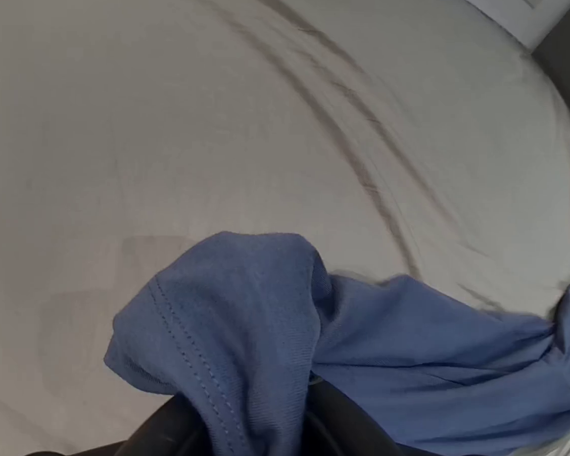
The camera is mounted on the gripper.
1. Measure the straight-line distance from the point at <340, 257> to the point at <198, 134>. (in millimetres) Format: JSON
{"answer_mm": 149}
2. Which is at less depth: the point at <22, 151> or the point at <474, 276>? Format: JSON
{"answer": "point at <22, 151>"}
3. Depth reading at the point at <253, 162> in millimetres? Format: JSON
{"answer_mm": 222}
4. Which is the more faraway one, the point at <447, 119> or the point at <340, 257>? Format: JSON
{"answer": "point at <447, 119>"}
